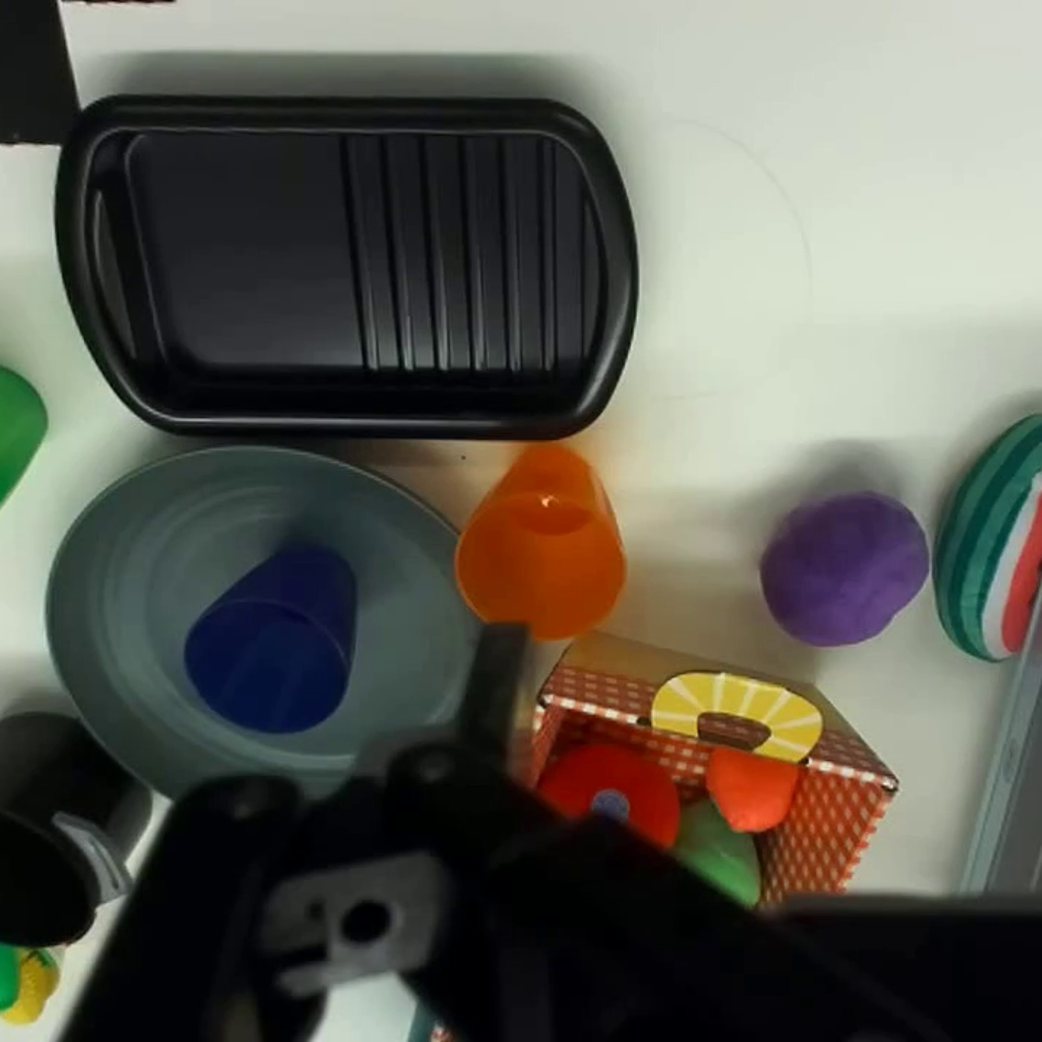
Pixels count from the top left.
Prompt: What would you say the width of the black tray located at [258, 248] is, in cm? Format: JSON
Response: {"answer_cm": 15.1}

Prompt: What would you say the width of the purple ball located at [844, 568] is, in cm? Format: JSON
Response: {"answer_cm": 8.3}

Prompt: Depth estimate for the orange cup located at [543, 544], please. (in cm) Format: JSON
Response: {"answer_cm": 54.9}

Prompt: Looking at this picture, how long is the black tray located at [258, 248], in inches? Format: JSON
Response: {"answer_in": 10.1}

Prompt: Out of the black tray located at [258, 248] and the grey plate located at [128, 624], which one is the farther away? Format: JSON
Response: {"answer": "grey plate"}

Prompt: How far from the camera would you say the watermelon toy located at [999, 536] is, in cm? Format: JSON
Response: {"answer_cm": 50.1}

